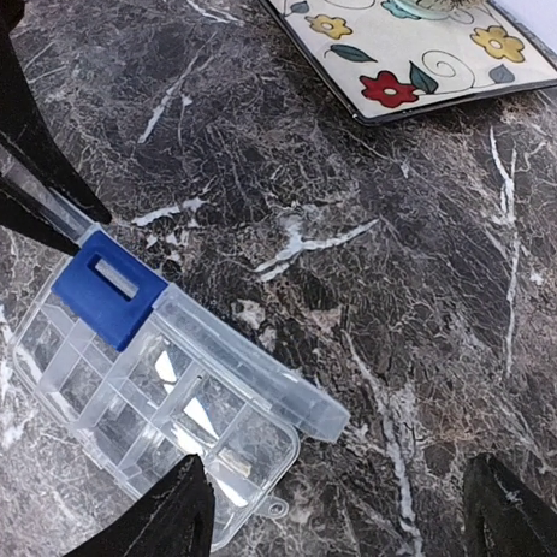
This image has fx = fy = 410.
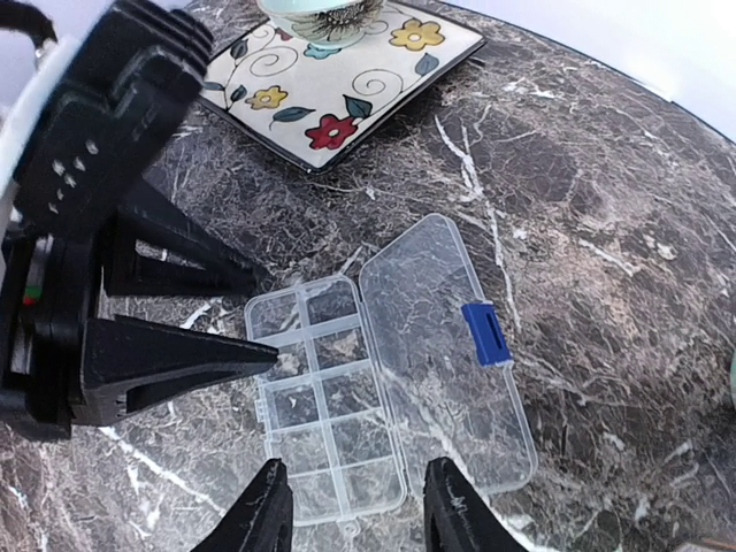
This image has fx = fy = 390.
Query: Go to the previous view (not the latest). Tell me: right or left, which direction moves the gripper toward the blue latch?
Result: left
